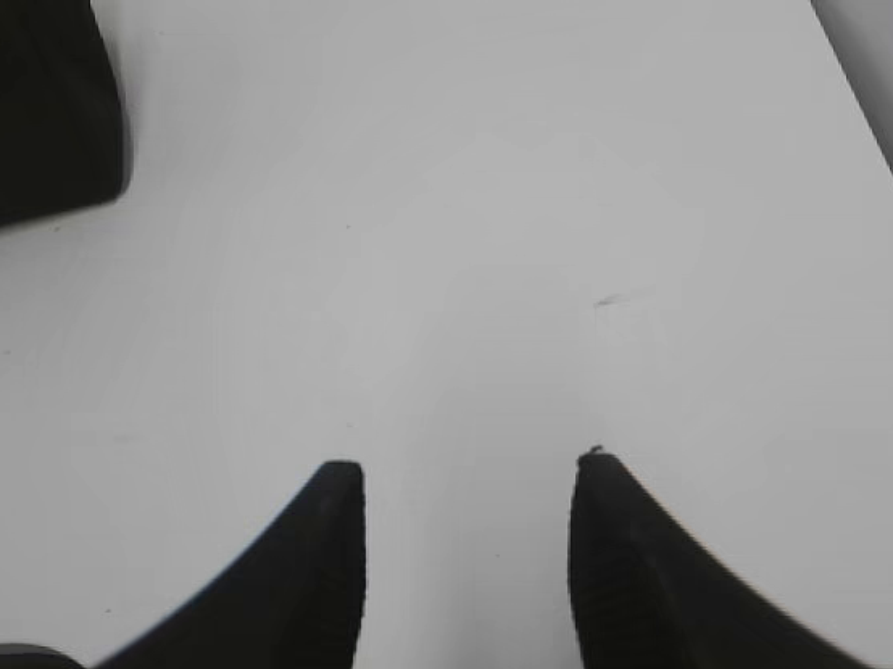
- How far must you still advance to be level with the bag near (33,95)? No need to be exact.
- About 28 cm along the axis.
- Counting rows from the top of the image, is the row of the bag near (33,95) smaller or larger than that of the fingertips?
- The row number is smaller for the bag near (33,95).
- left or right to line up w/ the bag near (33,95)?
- Going by the photo, left.
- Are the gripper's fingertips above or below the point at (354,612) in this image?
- In the image, the gripper's fingertips are above the point at (354,612).
